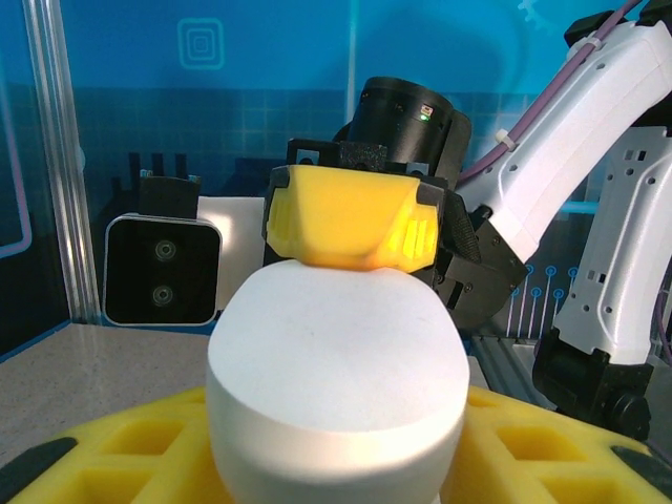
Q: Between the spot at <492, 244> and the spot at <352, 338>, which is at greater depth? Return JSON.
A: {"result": "spot at <492, 244>"}
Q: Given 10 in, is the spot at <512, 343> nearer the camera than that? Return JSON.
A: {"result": false}
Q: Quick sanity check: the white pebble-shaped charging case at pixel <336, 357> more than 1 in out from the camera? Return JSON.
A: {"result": true}
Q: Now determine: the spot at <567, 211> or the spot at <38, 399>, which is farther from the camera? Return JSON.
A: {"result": "spot at <567, 211>"}
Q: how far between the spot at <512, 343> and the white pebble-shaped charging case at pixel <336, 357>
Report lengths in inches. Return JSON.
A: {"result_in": 27.8}
